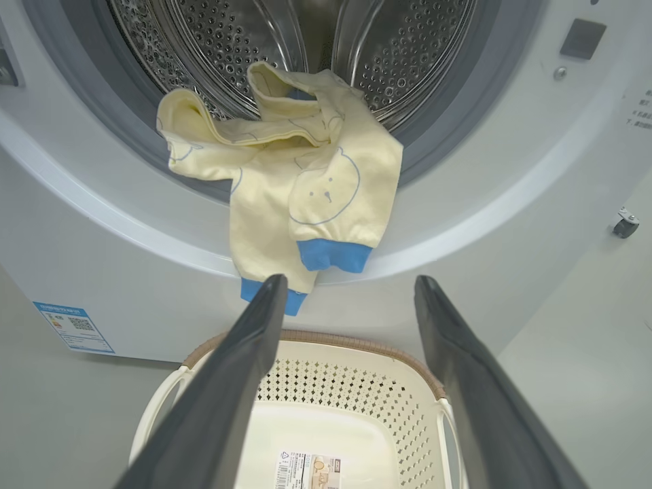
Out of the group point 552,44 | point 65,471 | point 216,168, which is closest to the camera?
point 552,44

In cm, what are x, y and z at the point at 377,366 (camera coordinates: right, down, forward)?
(6.7, 15.6, 42.7)

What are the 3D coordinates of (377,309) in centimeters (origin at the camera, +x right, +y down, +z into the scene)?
(6.0, 7.4, 38.3)

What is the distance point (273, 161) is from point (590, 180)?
279mm

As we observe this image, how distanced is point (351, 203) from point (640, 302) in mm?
790

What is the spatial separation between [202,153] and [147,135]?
0.148 feet

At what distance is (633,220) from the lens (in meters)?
0.878

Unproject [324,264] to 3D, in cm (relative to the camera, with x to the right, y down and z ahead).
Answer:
(0.0, 1.9, 31.5)

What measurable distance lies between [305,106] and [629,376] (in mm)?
705

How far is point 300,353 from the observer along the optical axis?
0.429 m

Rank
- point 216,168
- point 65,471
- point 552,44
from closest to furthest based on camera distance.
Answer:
1. point 552,44
2. point 216,168
3. point 65,471

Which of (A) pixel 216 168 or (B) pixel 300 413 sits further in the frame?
(B) pixel 300 413

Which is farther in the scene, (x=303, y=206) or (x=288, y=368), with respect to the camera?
(x=288, y=368)

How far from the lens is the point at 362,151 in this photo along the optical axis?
0.921ft

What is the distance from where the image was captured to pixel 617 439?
46.8cm

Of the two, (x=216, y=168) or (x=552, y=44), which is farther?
(x=216, y=168)

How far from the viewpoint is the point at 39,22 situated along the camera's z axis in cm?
22.9

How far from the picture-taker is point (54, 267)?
0.364 meters

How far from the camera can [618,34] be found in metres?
0.197

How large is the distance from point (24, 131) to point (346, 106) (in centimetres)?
28.7

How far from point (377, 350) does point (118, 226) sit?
0.310 metres

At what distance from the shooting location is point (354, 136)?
0.289 metres

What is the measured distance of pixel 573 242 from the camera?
29.5 centimetres
